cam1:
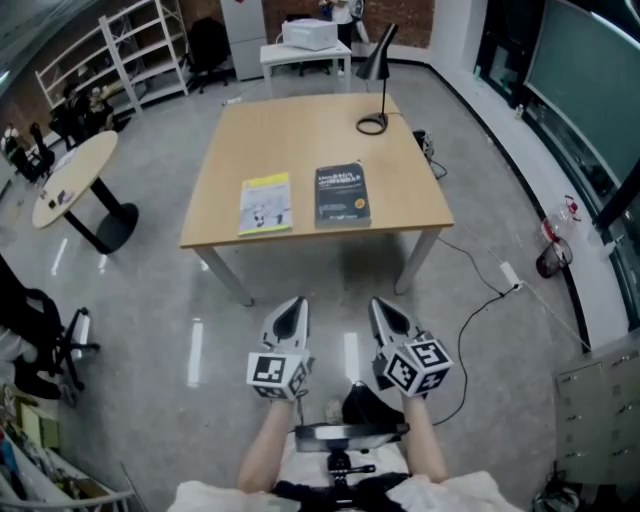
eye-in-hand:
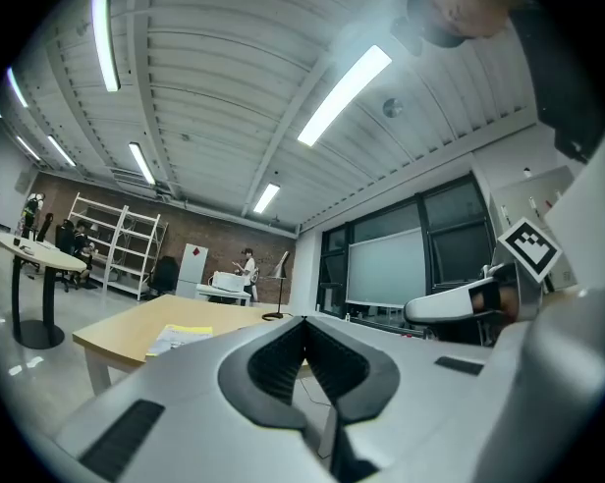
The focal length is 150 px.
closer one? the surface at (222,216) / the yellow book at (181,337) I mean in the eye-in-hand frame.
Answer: The yellow book at (181,337).
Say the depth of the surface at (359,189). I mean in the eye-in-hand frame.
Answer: 2.72 meters.
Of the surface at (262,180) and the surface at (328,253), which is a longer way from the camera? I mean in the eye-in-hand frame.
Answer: The surface at (328,253).
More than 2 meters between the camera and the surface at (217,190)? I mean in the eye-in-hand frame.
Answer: Yes.
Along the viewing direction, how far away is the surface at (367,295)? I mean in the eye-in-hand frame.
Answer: 2.54 meters.
